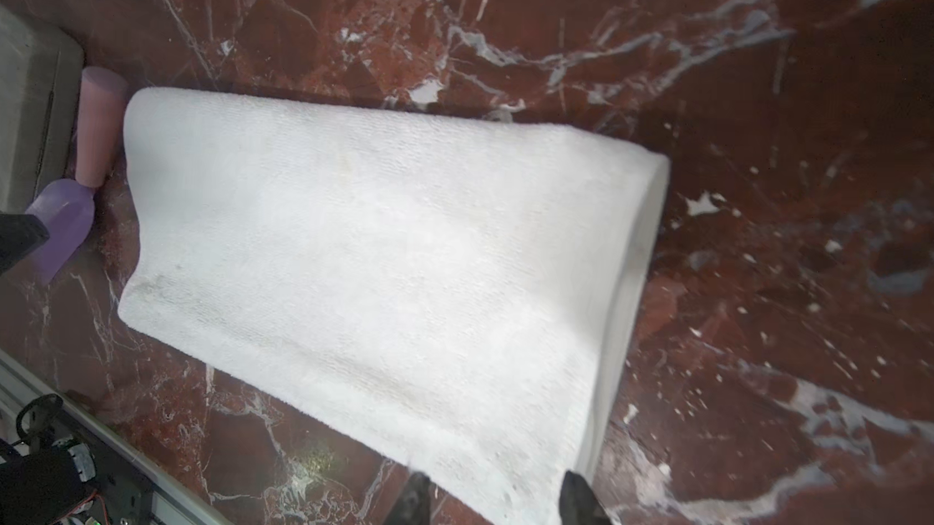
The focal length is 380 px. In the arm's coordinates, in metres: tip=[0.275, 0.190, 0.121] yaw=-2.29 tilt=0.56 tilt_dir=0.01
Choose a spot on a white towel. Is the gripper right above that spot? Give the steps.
White towel: pixel (395, 265)
Where the gripper would land: (554, 387)
Offset right in the picture: about -0.097 m
Offset up in the picture: about 0.049 m
Picture right, in the arm's axes = (cos(yaw), sin(yaw)) = (cos(-2.29), sin(-2.29)) = (-0.659, -0.752)
Picture up, in the arm's axes = (-sin(yaw), cos(yaw)) = (0.752, -0.659)
Move = offset right * picture right + offset up * picture up = -0.097 * (-0.659, -0.752) + 0.049 * (0.752, -0.659) = (0.101, 0.041) m
Target = tip + move = (0.275, 0.190) + (0.101, 0.041) = (0.376, 0.231) m
Distance to move = sqrt(0.101^2 + 0.041^2) = 0.109 m
Lined up (within 0.02 m)? 0.109 >= 0.02, so no
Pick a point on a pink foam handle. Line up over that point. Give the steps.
Pink foam handle: pixel (102, 91)
Where the gripper would land: (554, 387)
Offset right in the picture: about -0.347 m
Offset up in the picture: about 0.170 m
Picture right, in the arm's axes = (cos(yaw), sin(yaw)) = (cos(-2.29), sin(-2.29)) = (-0.659, -0.752)
Picture up, in the arm's axes = (-sin(yaw), cos(yaw)) = (0.752, -0.659)
Move = offset right * picture right + offset up * picture up = -0.347 * (-0.659, -0.752) + 0.170 * (0.752, -0.659) = (0.357, 0.149) m
Target = tip + move = (0.275, 0.190) + (0.357, 0.149) = (0.632, 0.339) m
Distance to move = sqrt(0.357^2 + 0.149^2) = 0.387 m
Lined up before moving (within 0.02 m)? 0.387 >= 0.02, so no
